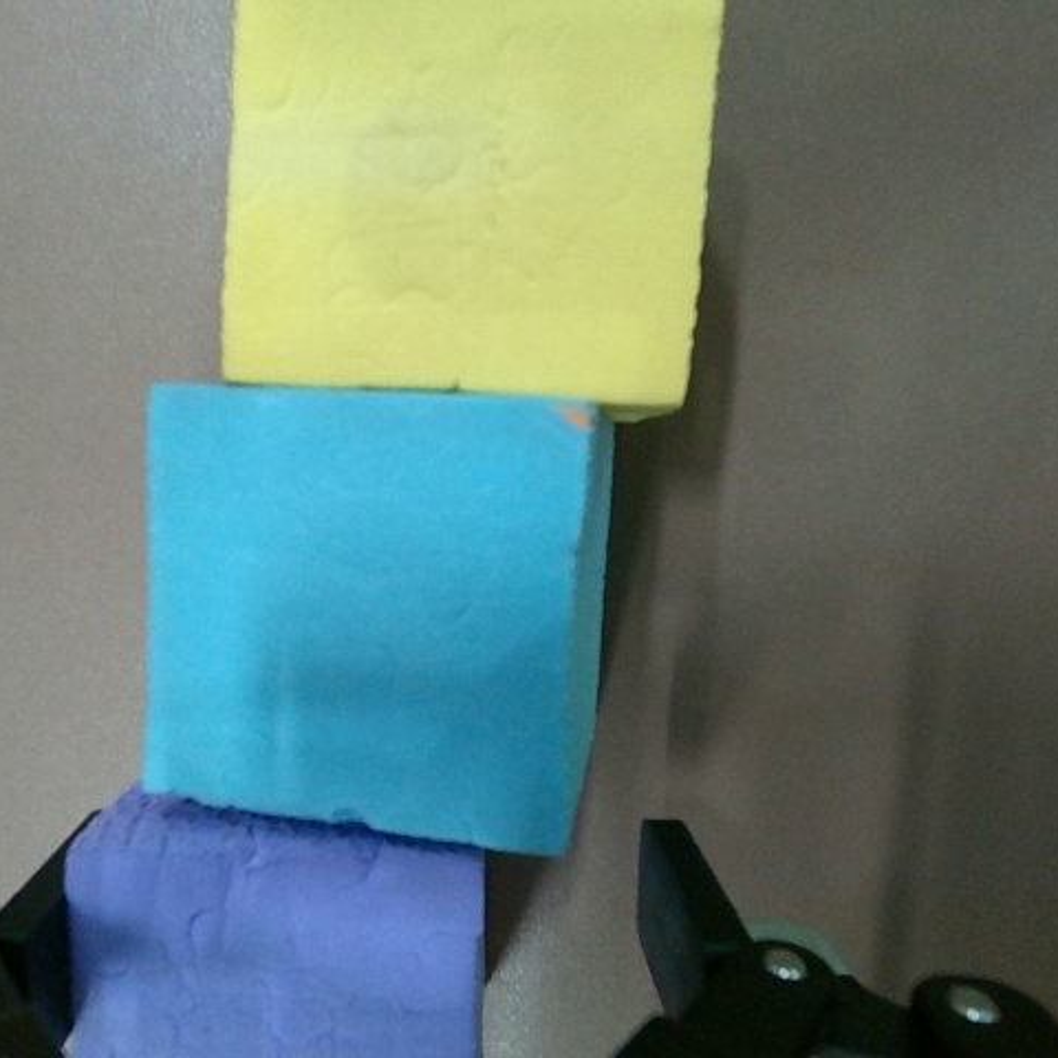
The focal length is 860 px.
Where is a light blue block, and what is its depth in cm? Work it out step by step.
Position in the image: (380, 560)
Edges: (361, 817), (383, 392)
Size in pixels = sqrt((383 - 361)^2 + (817 - 392)^2) = 426 px
Real size: about 5.6 cm
Distance = focal length * real size / size in pixels = 860 * 5.6 / 426 = 11.3 cm
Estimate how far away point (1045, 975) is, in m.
0.175
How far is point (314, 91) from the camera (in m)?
0.110
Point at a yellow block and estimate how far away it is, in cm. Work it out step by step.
Position in the image: (468, 177)
Edges: (230, 189), (704, 210)
Size in pixels = sqrt((704 - 230)^2 + (210 - 189)^2) = 474 px
Real size: about 6.2 cm
Distance = focal length * real size / size in pixels = 860 * 6.2 / 474 = 11.2 cm
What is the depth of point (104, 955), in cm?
12.1
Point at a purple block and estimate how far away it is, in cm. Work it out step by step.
Position in the image: (239, 935)
Edges: (71, 923), (481, 923)
Size in pixels = 481 - 71 = 410 px
Real size: about 5.9 cm
Distance = focal length * real size / size in pixels = 860 * 5.9 / 410 = 12.4 cm
